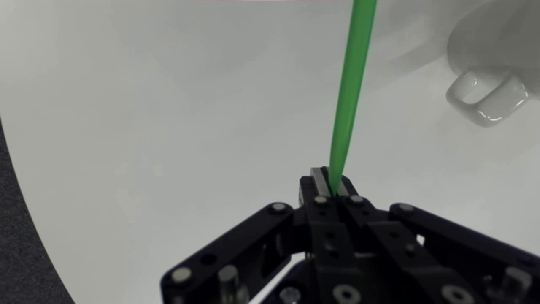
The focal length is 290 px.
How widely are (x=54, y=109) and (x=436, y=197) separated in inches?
14.69

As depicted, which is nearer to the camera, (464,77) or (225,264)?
(225,264)

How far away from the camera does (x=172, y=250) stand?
1.019 feet

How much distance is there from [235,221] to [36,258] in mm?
1337

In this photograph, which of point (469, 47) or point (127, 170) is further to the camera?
point (127, 170)

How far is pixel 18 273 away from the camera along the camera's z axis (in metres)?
1.229

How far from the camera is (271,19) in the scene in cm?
23.9

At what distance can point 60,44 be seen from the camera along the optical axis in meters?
0.256

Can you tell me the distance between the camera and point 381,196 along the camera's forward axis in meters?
0.279

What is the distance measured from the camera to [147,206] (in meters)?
0.297

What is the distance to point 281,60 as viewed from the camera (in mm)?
248

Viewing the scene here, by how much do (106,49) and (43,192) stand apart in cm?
16.6

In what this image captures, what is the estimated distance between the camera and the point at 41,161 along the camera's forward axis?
0.290 metres

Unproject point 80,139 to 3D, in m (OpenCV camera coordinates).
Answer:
(-0.180, -0.011, 0.281)

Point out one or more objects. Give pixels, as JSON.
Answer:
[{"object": "green straw", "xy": [352, 85]}]

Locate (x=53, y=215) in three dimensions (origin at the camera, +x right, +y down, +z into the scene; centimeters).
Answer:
(-22.5, 6.8, 30.7)

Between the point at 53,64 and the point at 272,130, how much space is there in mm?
207

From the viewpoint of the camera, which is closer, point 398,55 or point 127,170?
point 398,55
